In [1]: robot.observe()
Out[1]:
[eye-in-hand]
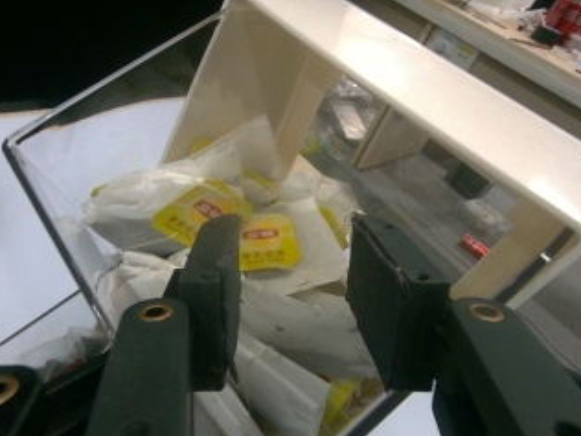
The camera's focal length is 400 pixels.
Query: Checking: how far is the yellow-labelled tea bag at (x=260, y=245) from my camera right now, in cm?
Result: 15.9 centimeters
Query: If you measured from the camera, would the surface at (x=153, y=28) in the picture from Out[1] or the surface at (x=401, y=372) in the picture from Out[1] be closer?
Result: the surface at (x=401, y=372) in the picture from Out[1]
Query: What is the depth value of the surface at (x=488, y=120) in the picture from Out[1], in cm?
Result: 12.6 centimeters
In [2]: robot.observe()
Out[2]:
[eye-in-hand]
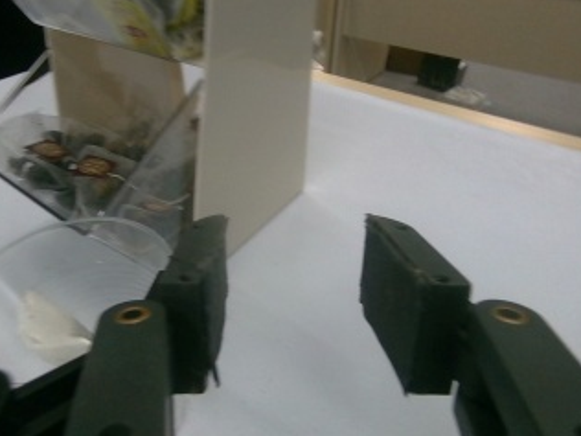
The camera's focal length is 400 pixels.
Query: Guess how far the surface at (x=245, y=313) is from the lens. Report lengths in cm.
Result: 22.8 centimeters
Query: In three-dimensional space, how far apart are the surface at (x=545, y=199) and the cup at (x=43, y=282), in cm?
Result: 36.4 centimeters
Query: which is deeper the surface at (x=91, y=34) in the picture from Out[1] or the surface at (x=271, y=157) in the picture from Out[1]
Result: the surface at (x=91, y=34) in the picture from Out[1]
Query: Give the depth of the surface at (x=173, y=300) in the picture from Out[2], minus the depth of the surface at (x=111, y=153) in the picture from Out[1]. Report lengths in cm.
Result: -8.0 centimeters
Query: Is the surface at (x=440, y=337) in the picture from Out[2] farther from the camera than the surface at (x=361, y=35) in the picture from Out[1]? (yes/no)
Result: no
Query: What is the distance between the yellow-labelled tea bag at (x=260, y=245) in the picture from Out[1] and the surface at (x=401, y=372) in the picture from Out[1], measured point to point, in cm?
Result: 9.0 centimeters
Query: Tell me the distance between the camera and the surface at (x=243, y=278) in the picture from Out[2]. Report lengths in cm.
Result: 24.7 centimeters
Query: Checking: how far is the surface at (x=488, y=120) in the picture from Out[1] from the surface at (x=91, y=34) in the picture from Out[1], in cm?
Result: 81.1 centimeters
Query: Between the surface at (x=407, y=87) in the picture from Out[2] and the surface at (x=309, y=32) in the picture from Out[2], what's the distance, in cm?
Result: 195.8 centimeters
